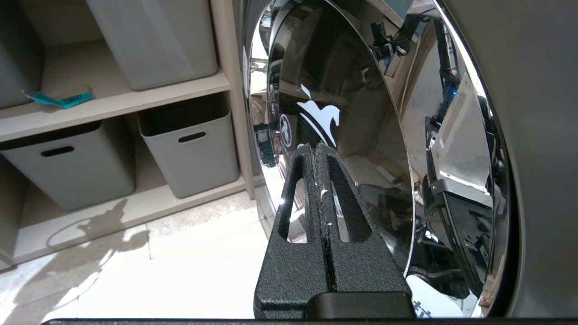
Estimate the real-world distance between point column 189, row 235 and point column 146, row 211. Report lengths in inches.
7 in

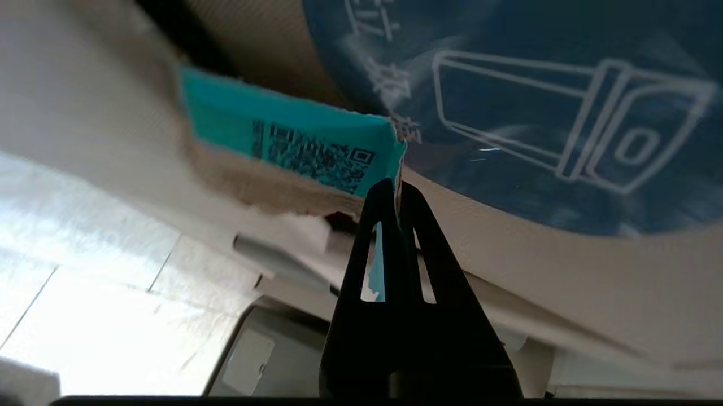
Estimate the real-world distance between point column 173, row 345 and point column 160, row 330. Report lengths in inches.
3 in

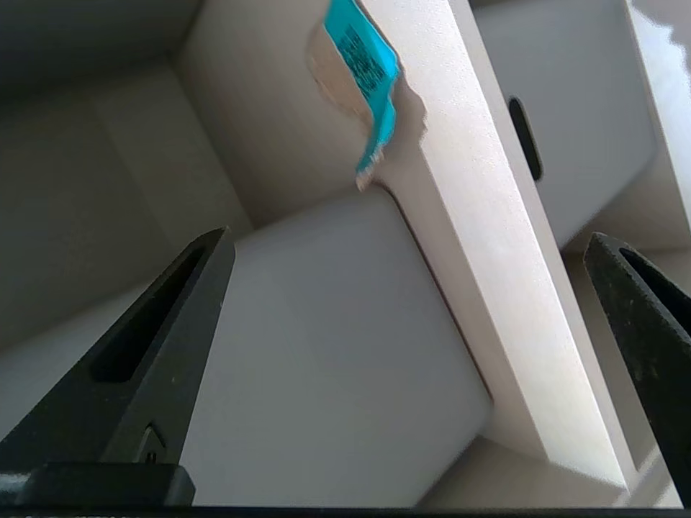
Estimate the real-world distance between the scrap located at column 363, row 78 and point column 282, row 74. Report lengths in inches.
4 in

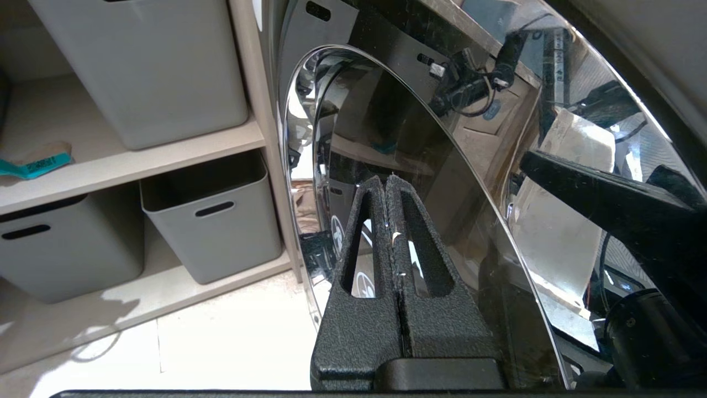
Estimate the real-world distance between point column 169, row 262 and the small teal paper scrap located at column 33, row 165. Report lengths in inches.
16 in

